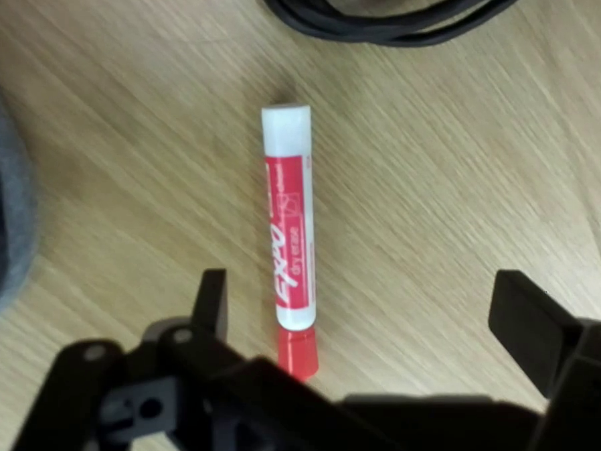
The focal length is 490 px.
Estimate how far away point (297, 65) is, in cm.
18.7
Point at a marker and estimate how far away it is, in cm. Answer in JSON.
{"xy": [286, 120], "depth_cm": 17.6}
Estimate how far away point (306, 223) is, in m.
0.190
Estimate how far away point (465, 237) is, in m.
0.220
